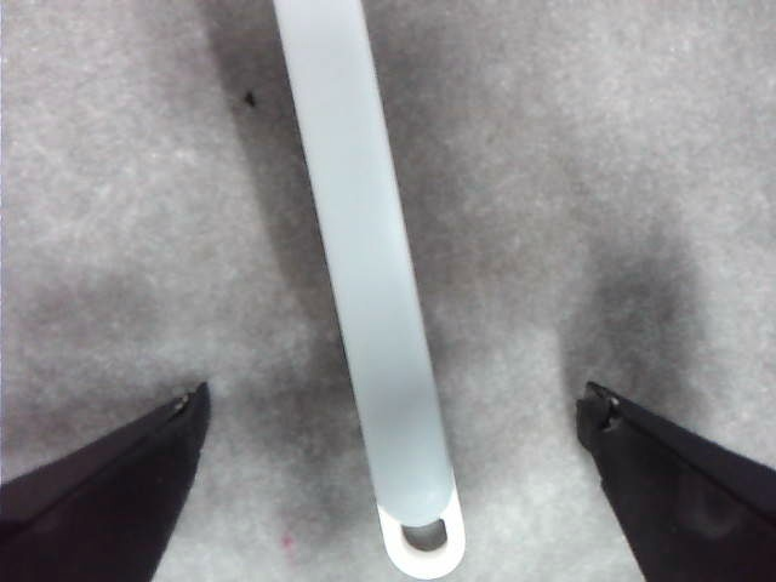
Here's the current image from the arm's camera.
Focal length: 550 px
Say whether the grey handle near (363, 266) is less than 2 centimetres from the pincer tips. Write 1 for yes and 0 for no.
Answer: 0
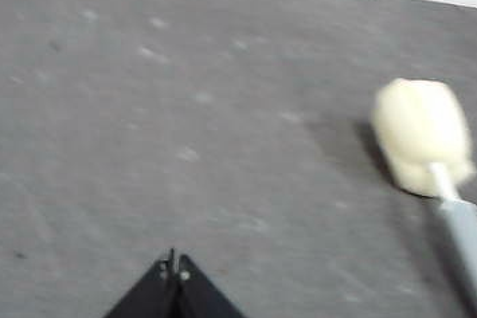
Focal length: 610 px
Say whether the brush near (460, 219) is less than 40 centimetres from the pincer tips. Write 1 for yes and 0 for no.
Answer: 1
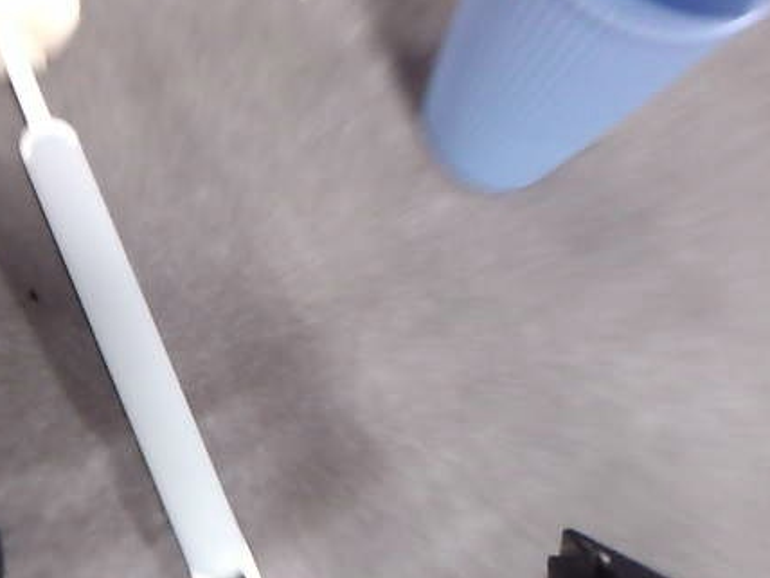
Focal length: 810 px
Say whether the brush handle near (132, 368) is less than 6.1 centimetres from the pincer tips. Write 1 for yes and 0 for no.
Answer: 0
